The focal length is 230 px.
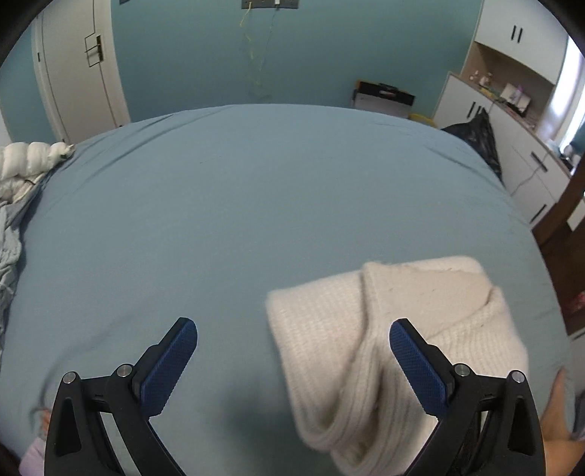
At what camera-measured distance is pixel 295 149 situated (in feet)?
1.745

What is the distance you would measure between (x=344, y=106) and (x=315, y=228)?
1.464 metres

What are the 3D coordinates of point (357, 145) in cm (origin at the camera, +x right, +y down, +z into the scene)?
(17.3, -25.2, 57.8)

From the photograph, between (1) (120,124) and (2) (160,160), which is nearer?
(2) (160,160)

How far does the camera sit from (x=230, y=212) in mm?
397

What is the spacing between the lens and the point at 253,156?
502 mm

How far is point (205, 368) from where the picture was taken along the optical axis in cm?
25.0

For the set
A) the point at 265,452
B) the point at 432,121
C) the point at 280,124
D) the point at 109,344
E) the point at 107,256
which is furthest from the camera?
the point at 432,121

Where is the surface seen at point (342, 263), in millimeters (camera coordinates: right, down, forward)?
(78, 39, 357)

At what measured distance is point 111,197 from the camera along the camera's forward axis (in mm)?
410

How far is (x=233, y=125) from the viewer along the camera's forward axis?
0.593m

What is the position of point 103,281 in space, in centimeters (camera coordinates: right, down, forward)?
(-32.8, 6.9, 29.9)

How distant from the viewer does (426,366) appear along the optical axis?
0.230 ft

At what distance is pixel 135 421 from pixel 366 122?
836mm

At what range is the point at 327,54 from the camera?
115.1cm

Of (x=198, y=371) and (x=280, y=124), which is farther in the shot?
(x=280, y=124)

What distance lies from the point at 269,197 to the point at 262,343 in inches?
10.19

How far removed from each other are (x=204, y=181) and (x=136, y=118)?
4.661ft

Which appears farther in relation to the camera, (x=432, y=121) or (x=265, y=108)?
(x=432, y=121)

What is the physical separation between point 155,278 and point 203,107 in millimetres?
1441

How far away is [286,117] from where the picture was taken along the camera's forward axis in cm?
64.1

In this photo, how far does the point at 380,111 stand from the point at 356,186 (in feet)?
4.432

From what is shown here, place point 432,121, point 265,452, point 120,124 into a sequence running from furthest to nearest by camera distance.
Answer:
point 432,121
point 120,124
point 265,452
